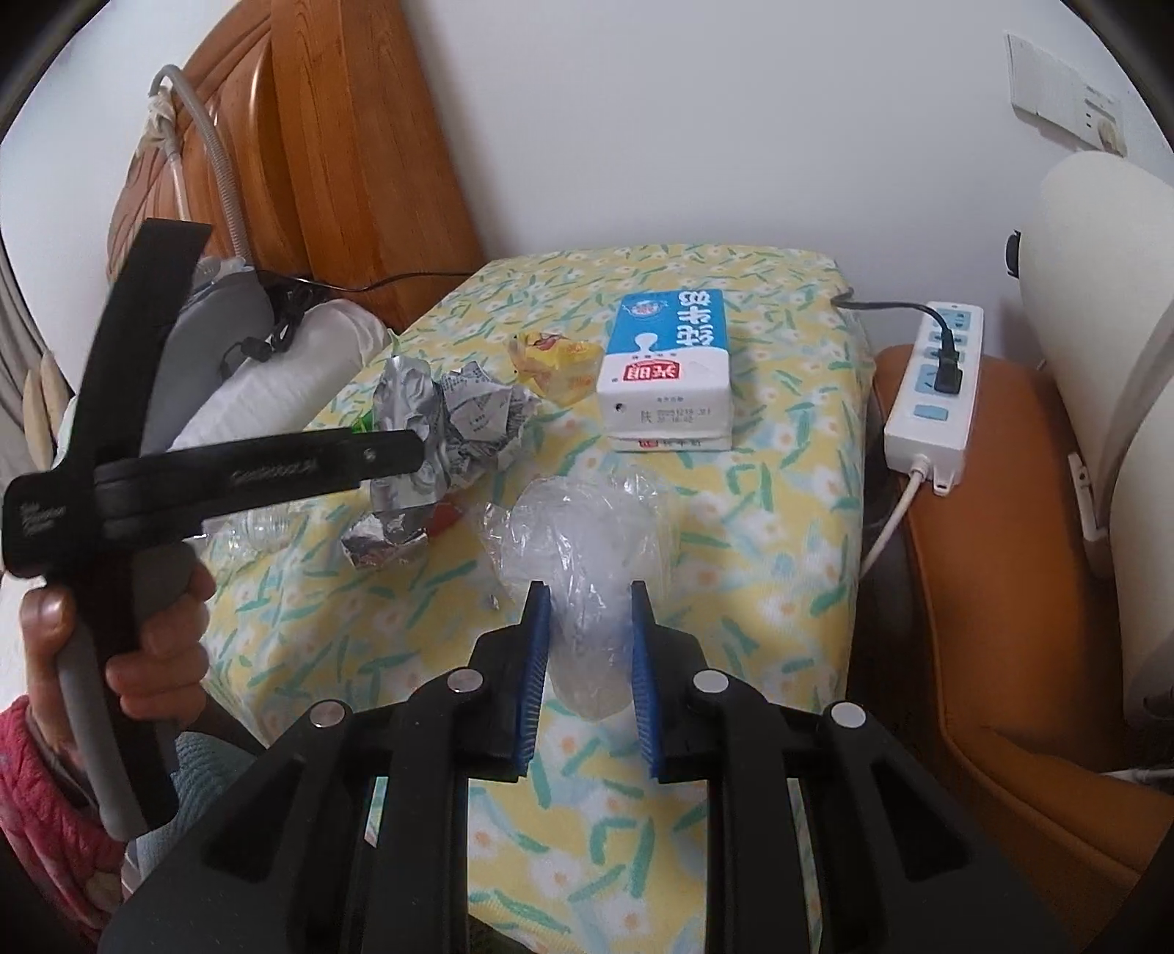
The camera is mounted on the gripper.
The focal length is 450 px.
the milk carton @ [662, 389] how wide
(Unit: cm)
6.1 cm
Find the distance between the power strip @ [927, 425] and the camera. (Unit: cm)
22.0 cm
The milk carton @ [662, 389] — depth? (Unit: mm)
198 mm
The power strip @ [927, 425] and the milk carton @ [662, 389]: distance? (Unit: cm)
17.8 cm
